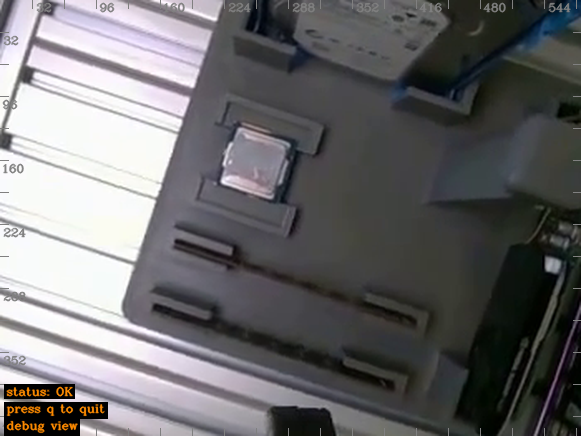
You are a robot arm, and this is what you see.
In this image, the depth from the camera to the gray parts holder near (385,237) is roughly 368 millimetres.
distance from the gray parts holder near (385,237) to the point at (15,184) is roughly 210 millimetres
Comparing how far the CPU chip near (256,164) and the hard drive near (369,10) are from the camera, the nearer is the hard drive.
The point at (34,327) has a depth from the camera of 364 millimetres.
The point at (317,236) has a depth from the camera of 365 millimetres.
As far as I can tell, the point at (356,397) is 370 millimetres from the camera.
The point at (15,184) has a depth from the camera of 362 millimetres.
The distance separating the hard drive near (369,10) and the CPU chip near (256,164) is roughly 109 millimetres.
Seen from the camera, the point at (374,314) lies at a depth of 359 millimetres.
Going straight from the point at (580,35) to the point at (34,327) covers 354 millimetres.
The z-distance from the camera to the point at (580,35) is 384 millimetres.
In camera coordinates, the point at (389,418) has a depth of 378 millimetres.
